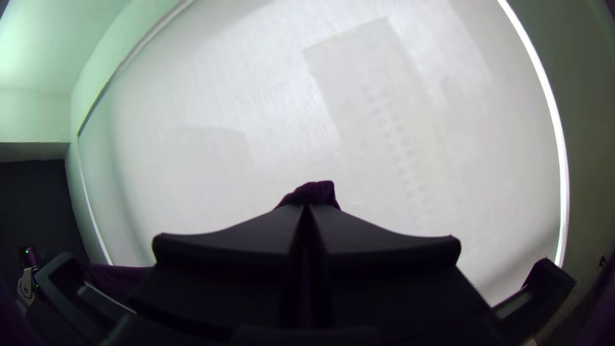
1. Compute the norm of the vector from point (150, 157) to point (412, 309). Give it in mm. Answer in a sentence.
The distance separating point (150, 157) and point (412, 309) is roughly 730 mm.
2. Which is farther out, point (150, 157) or point (323, 133)? Answer in a sentence.
Measured from the camera, the farther of point (150, 157) and point (323, 133) is point (150, 157).
3. Please determine whether point (168, 207) is closer to the camera than point (473, 157). True or false?
false
4. In the actual world, point (254, 137) is how far from point (323, 133) in mm? Answer in a sentence.
The distance separating point (254, 137) and point (323, 133) is roughly 151 mm.
5. Can you tell if point (412, 309) is more than 58 mm away from the camera? True or false?
false
6. Under 600 mm from the camera, point (254, 137)? True or false?
true
7. In this picture, how far from the camera is point (332, 142) in mm? Answer in a sentence.
From the lens, point (332, 142) is about 432 mm away.
